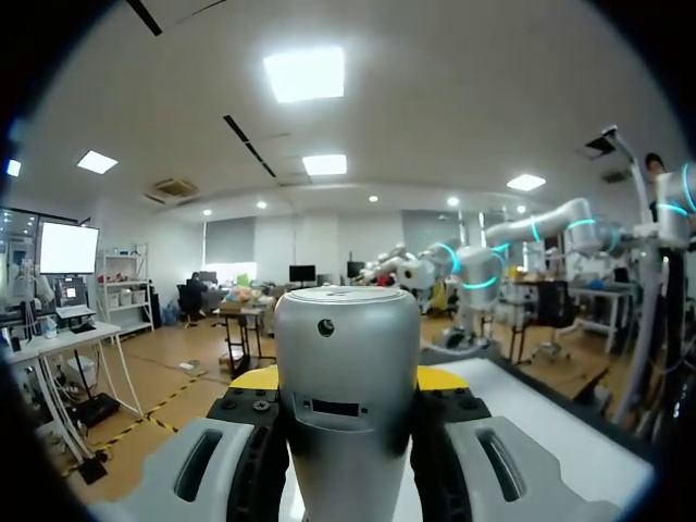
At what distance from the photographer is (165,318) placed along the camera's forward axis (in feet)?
12.03

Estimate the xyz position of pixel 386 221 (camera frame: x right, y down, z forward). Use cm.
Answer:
(74.1, -106.1, 502.5)

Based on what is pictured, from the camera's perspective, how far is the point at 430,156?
9.420ft

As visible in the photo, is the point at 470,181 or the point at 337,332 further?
the point at 470,181

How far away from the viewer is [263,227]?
482.2 centimetres

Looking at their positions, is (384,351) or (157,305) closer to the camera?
(384,351)

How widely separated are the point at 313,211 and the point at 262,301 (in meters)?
3.10

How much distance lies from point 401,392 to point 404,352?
0.049ft

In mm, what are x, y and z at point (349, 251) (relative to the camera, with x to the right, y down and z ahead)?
(-79, -369, 4949)

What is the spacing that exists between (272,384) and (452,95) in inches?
95.41

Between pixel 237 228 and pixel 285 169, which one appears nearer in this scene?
pixel 285 169

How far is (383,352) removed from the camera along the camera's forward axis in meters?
0.07

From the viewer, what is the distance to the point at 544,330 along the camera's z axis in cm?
272.1

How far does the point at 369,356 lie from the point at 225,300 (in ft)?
7.53

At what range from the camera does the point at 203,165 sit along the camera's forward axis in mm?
2529

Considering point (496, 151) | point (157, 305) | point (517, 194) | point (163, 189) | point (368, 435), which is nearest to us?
point (368, 435)

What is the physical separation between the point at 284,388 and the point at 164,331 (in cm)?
490.1

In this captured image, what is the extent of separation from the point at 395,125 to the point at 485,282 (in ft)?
7.53

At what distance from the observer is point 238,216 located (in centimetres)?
478.3

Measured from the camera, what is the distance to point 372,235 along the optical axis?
4990 millimetres

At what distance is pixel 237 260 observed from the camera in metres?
4.74

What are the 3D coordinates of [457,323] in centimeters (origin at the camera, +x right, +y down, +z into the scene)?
(116.1, 61.0, 234.3)

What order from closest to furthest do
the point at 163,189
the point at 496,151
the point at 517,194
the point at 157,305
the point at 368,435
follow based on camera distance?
the point at 368,435 < the point at 496,151 < the point at 163,189 < the point at 157,305 < the point at 517,194
